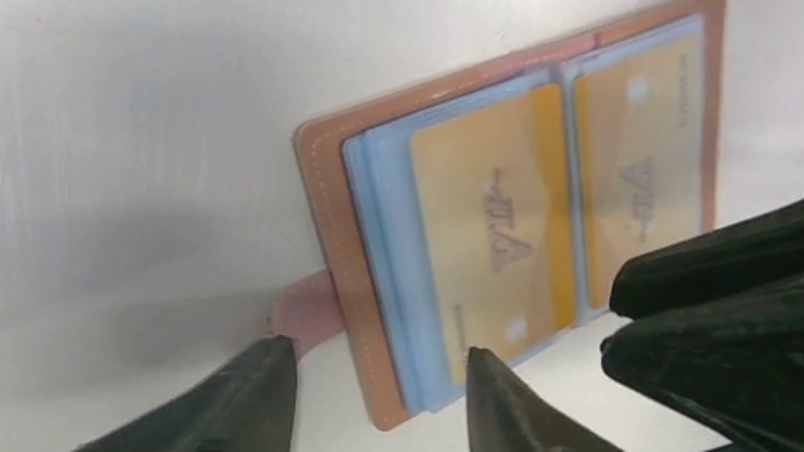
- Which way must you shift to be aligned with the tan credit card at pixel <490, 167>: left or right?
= right
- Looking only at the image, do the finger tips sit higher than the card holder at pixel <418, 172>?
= no
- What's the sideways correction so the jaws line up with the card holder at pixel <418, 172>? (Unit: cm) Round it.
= 1 right
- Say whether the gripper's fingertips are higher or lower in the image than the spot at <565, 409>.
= higher
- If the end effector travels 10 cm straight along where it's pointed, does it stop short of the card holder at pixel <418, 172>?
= no
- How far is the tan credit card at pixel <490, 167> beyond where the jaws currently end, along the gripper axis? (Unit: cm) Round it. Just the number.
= 7
